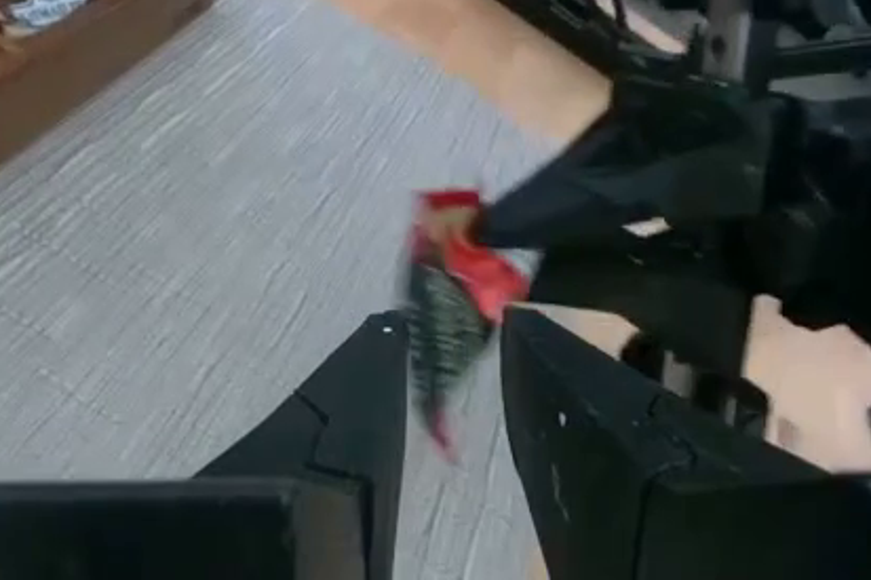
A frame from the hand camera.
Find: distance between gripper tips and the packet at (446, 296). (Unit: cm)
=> 5.9 centimetres
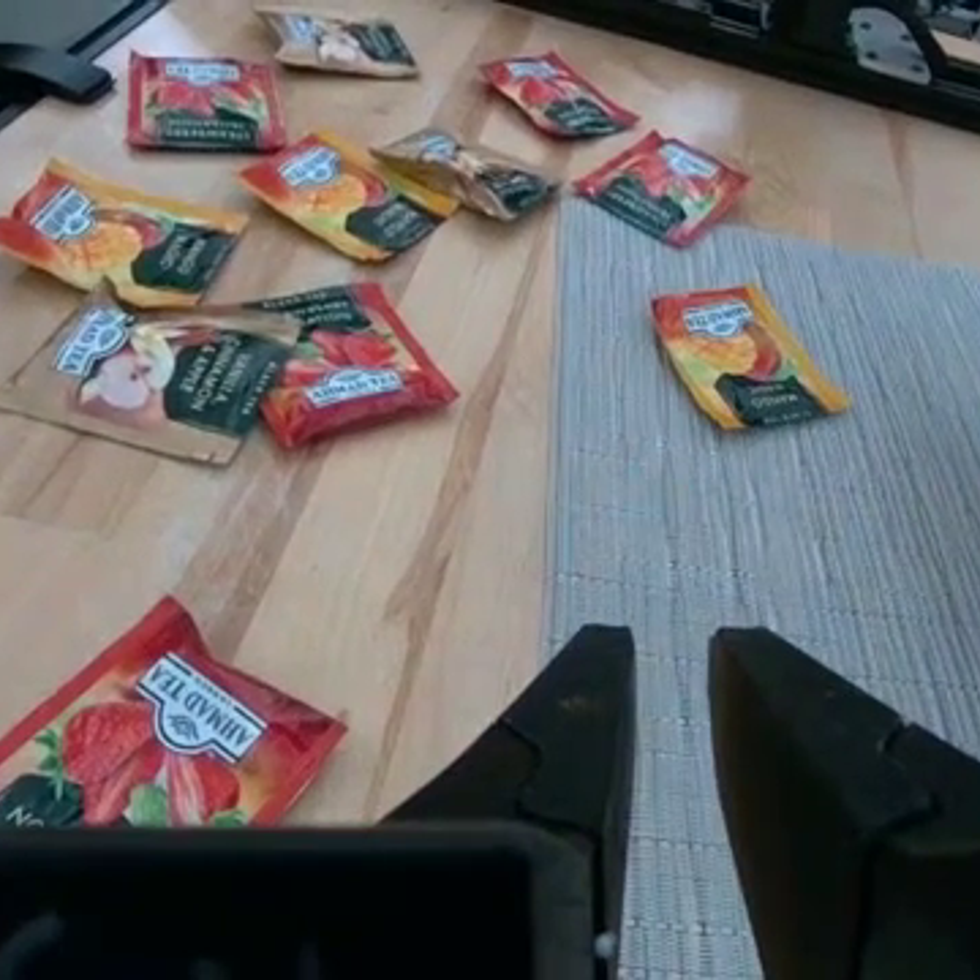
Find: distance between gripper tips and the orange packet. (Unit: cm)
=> 26.4 centimetres
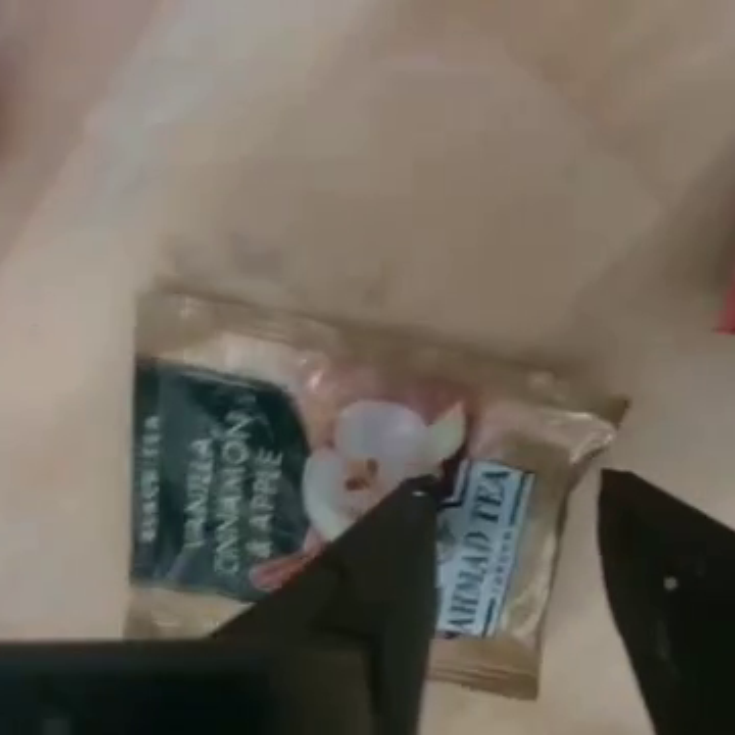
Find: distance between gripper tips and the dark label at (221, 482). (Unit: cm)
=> 5.2 centimetres
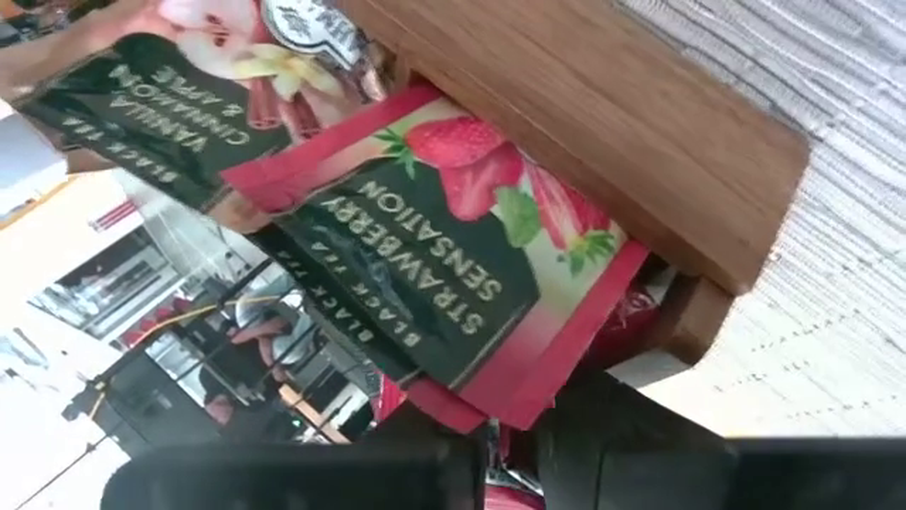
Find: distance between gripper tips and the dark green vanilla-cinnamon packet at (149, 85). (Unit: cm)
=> 8.9 centimetres
